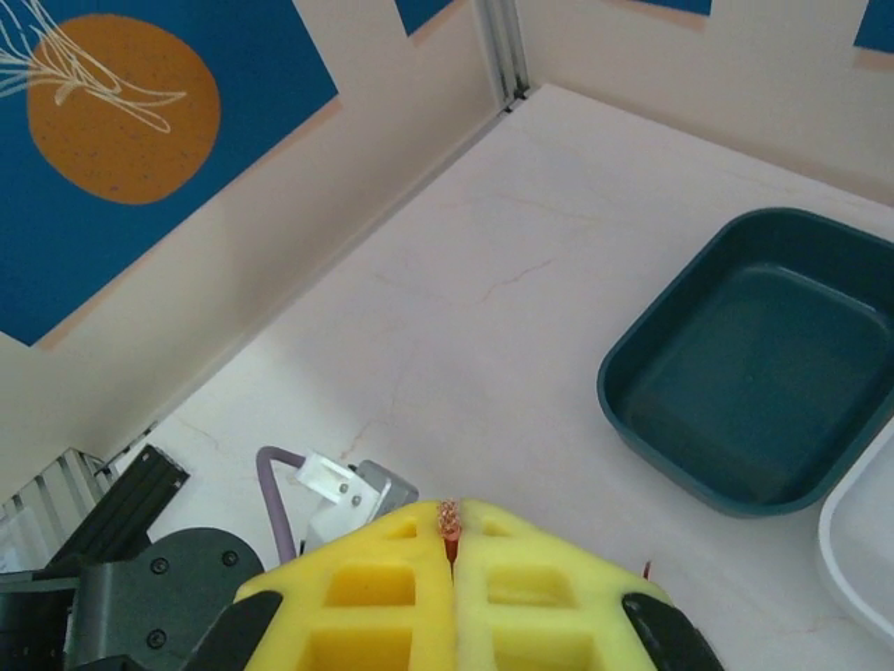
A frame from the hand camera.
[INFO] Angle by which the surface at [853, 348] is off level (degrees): 1
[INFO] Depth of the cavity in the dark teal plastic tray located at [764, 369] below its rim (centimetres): 6.2
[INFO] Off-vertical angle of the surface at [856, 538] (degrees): 87
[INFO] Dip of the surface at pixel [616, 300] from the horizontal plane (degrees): 0
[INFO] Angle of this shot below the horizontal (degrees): 55
